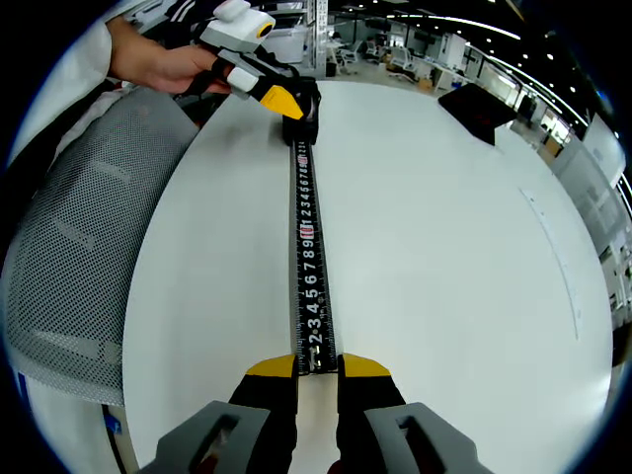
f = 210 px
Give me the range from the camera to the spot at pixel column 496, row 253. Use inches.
Depth: 7 in.
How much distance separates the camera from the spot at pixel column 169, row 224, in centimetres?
That's 18 cm.
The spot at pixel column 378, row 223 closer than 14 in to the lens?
yes
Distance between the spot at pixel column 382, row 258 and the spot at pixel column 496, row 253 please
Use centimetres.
Somewhere around 15 cm.
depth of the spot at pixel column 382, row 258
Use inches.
About 7 in.
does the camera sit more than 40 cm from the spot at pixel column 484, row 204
no
